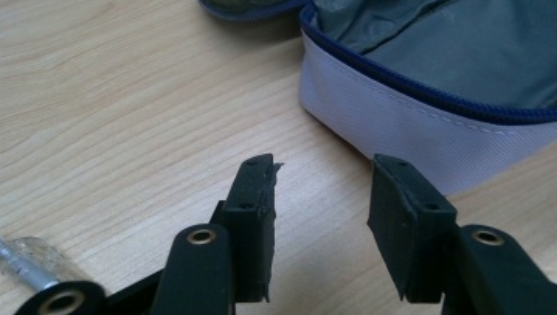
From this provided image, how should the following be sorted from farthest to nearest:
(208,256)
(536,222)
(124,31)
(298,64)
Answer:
(124,31), (298,64), (536,222), (208,256)

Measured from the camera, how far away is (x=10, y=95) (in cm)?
19.1

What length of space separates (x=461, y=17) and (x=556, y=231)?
126 millimetres

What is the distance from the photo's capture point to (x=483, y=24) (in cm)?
18.5

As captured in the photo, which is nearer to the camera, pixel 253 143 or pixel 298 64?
pixel 253 143

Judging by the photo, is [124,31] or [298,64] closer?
[298,64]

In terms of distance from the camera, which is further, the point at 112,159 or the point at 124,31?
the point at 124,31

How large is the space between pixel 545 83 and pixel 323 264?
0.464ft

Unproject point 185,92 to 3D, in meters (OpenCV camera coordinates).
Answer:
(-0.050, -0.035, 0.183)

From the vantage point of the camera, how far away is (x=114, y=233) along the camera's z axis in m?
0.14

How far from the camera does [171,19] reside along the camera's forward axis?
0.22m

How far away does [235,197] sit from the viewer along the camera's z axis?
79 millimetres

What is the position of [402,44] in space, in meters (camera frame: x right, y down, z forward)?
(0.068, -0.062, 0.182)

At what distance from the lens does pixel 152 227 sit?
14.1 cm

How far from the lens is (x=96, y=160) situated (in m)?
0.16

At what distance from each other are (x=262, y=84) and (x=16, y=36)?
0.555ft

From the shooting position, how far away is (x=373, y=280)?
122mm

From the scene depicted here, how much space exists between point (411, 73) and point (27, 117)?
0.20m

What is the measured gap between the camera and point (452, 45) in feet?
0.58

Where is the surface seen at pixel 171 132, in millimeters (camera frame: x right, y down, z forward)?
(-53, -12, 168)

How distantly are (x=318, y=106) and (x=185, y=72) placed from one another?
0.08 m

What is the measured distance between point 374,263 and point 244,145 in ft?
0.26

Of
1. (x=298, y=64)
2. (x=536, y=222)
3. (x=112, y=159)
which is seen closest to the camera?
(x=536, y=222)
